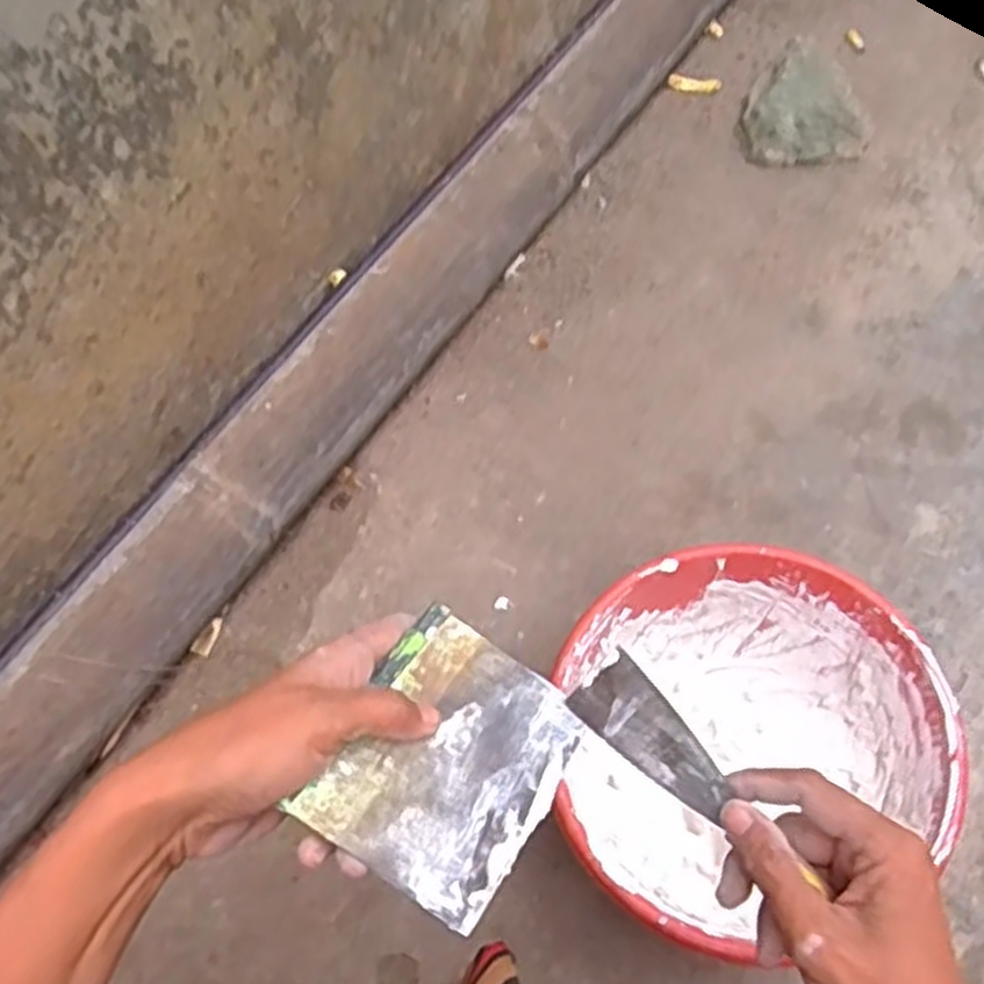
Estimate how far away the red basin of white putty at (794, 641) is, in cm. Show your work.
Edge pixels: (752, 544), (752, 965)
True size ~ 28.6 cm
Size in pixels = 965 - 544 = 421 px
Focal length ~ 920 px
Distance = focal length * true size / size in pixels = 920 * 28.6 / 421 = 62.5 cm
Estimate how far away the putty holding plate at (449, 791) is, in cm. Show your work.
Edge pixels: (519, 662), (373, 872)
True size ~ 10.5 cm
Size in pixels = sqrt((519 - 373)**2 + (872 - 662)**2) = 256 px
Distance = focal length * true size / size in pixels = 920 * 10.5 / 256 = 37.7 cm
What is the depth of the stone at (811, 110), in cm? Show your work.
Edge pixels: (737, 121), (868, 121)
True size ~ 12.8 cm
Size in pixels = 868 - 737 = 131 px
Distance = focal length * true size / size in pixels = 920 * 12.8 / 131 = 89.9 cm
